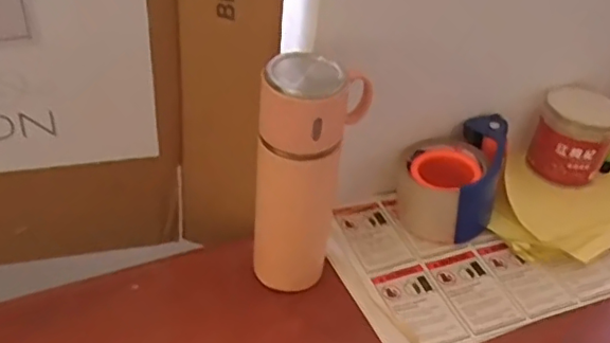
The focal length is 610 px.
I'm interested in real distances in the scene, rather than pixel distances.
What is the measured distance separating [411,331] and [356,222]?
0.148 metres

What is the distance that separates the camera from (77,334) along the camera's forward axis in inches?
20.48

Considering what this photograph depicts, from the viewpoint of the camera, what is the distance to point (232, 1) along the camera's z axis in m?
0.524

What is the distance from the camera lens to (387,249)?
61.9 centimetres

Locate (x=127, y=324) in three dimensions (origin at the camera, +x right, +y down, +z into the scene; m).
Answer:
(-0.153, 0.132, 0.526)

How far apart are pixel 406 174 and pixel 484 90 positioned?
1.528 ft

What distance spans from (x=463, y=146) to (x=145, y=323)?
368 millimetres

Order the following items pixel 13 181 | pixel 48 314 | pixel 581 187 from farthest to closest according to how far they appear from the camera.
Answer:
pixel 581 187 > pixel 13 181 > pixel 48 314

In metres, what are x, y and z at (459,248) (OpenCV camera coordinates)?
(0.158, 0.079, 0.627)

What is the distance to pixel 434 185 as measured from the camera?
0.610m

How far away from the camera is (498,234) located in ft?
2.070

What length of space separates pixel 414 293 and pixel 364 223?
10.2 centimetres

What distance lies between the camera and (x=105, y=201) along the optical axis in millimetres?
639

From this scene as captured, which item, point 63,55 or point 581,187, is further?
point 581,187

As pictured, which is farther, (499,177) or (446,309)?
(499,177)

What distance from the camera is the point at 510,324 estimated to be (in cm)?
55.3

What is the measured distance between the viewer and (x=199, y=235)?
2.279 feet

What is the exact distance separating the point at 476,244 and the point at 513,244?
0.036 meters

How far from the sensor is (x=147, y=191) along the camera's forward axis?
2.132ft

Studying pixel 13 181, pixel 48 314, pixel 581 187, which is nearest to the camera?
pixel 48 314

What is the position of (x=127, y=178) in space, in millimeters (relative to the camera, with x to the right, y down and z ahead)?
(-184, 7, 634)

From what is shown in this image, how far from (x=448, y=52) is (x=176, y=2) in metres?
0.598
